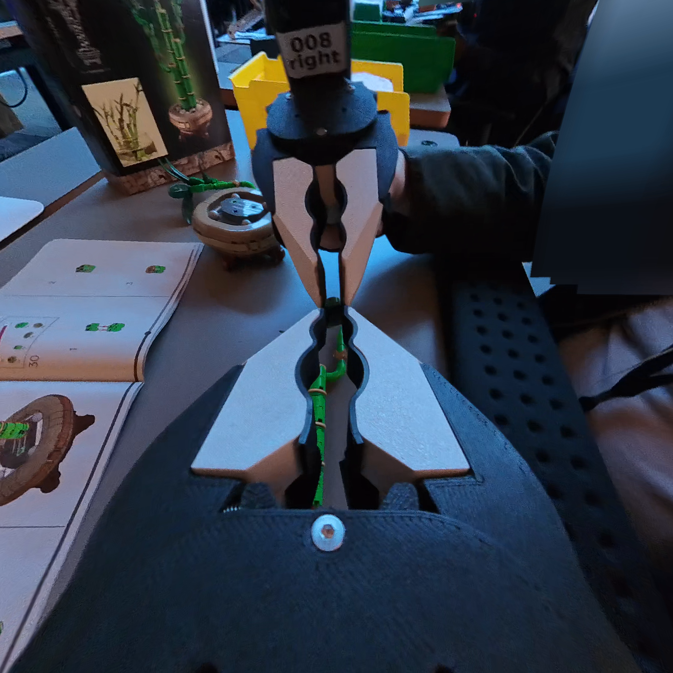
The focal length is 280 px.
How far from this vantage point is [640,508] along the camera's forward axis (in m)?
0.233

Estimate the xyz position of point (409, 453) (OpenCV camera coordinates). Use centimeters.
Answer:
(1.7, 2.8, 6.7)

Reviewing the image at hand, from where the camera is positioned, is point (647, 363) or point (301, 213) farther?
point (647, 363)

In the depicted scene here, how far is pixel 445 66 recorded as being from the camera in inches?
27.28

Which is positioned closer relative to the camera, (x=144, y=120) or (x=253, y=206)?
(x=253, y=206)

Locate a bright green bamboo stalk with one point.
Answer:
(318, 419)

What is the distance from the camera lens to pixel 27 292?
28.3 centimetres

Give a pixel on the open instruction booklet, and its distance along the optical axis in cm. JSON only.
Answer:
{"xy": [91, 309], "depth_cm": 26.9}

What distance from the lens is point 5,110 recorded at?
2.051 m

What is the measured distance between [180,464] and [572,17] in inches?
48.00

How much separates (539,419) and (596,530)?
6.8 cm

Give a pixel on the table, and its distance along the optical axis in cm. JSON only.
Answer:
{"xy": [225, 302], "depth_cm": 29.2}

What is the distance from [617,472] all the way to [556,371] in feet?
0.352

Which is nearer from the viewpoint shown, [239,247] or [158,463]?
[158,463]

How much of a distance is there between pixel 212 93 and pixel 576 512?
626 mm

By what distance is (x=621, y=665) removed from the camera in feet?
0.130

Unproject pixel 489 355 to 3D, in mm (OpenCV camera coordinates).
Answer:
(131, 16, 242)

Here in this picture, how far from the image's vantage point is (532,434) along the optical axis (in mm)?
201

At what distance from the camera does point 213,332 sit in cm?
26.8

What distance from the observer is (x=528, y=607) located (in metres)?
0.042
